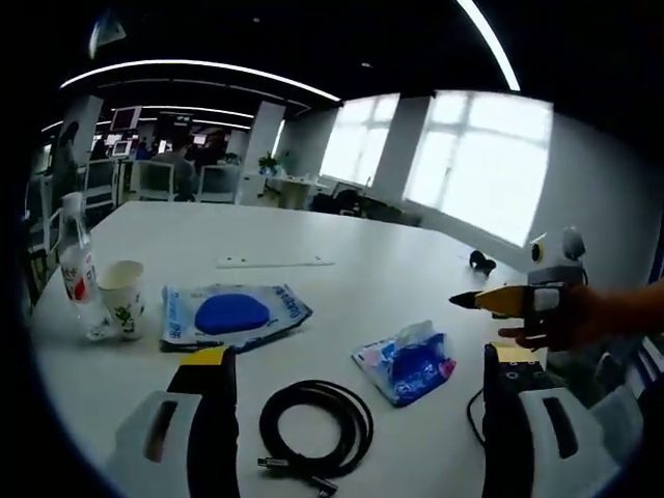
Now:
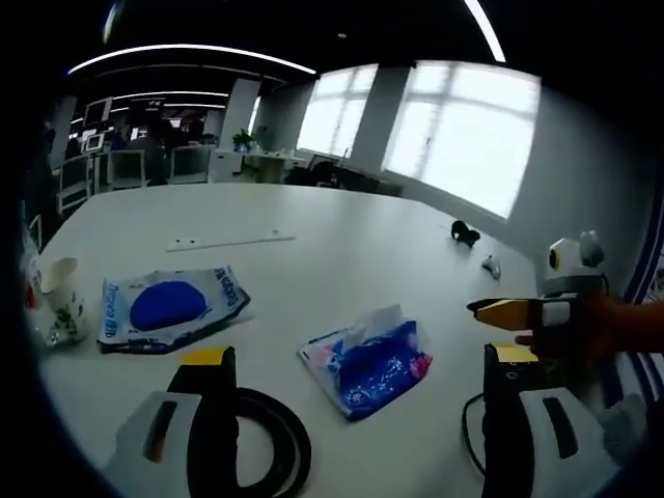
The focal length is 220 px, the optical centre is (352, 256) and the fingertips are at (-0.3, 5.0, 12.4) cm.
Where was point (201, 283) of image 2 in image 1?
[263, 297]
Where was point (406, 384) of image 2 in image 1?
[437, 381]
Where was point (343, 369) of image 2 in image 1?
[395, 364]
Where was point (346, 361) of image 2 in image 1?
[397, 358]
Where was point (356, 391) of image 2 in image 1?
[400, 384]
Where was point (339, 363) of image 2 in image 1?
[393, 359]
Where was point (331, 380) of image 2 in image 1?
[384, 373]
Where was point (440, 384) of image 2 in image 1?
[462, 383]
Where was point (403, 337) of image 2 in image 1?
[432, 346]
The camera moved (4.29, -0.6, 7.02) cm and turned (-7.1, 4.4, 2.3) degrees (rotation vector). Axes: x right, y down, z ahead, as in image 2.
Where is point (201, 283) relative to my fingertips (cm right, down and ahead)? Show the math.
Match in image 1: (263, 297)
Lens distortion: too large to triangulate
Depth by eye ≈ 25.2 cm
Right of the camera ≈ -21.1 cm
Down from the camera ≈ 3.8 cm
From the fingertips = (right, down, depth) − fingertips = (-21.1, 3.8, 25.2) − (-0.3, 5.0, 12.4) = (-20.8, -1.2, 12.8) cm
Would closing now pinch that exact spot? no
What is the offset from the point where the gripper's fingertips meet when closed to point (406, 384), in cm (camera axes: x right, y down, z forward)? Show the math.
Match in image 1: (437, 381)
Lens distortion: too large to triangulate
Depth by eye ≈ 21.1 cm
Right of the camera ≈ 6.0 cm
Down from the camera ≈ 14.3 cm
From the fingertips = (right, down, depth) − fingertips = (6.0, 14.3, 21.1) − (-0.3, 5.0, 12.4) = (6.3, 9.3, 8.7) cm
Would closing now pinch that exact spot? no
